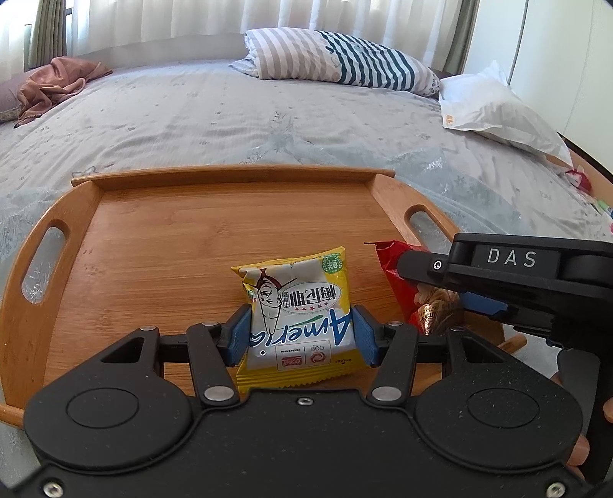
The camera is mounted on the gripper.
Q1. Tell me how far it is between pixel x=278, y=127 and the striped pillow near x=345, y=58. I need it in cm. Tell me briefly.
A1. About 88 centimetres.

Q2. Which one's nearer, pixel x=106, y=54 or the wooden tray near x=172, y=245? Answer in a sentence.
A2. The closer one is the wooden tray near x=172, y=245.

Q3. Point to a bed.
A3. x=230, y=115

